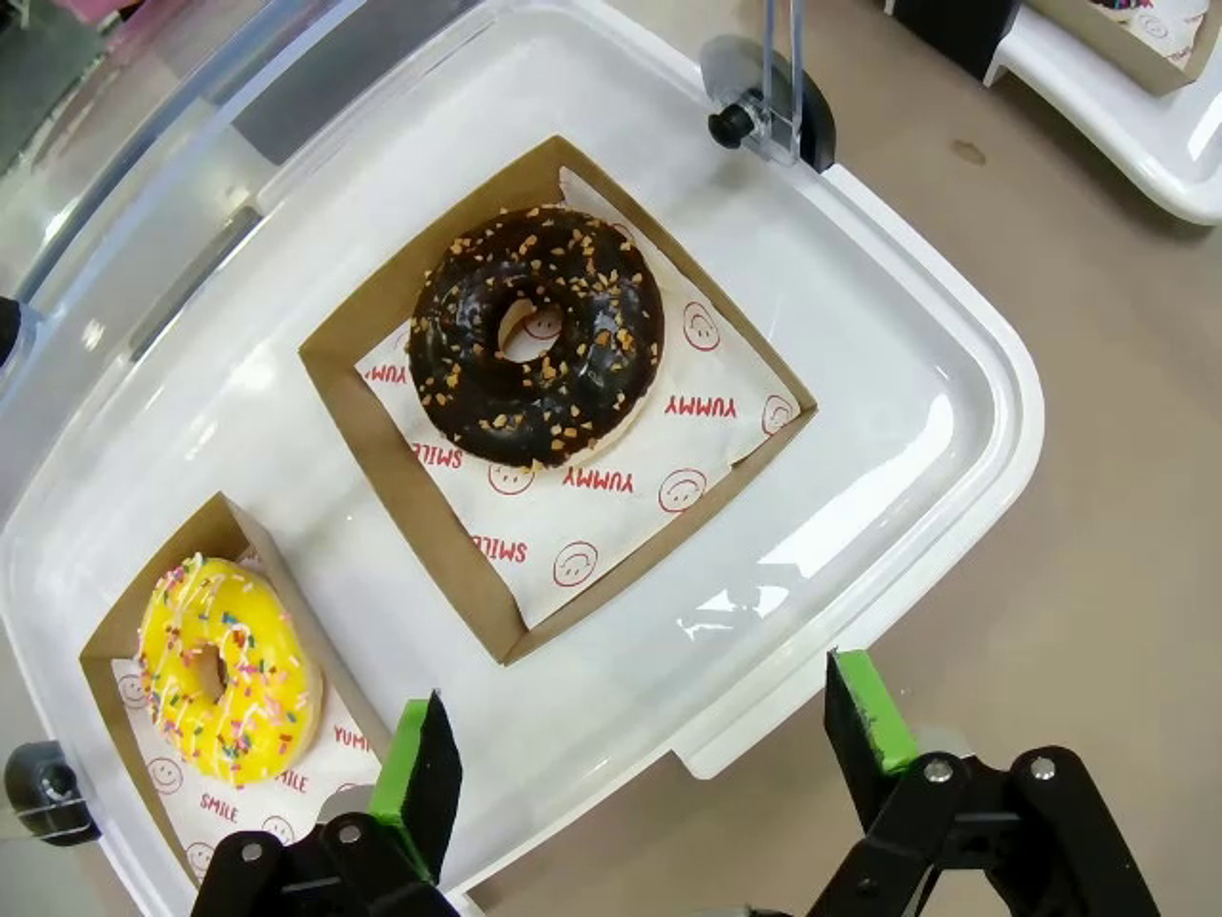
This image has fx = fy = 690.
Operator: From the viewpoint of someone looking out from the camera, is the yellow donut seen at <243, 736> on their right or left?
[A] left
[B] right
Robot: [A] left
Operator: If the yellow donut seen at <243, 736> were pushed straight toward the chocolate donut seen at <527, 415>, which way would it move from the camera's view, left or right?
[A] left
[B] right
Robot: [B] right
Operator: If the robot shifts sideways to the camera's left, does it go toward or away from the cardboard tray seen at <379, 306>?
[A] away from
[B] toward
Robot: [B] toward
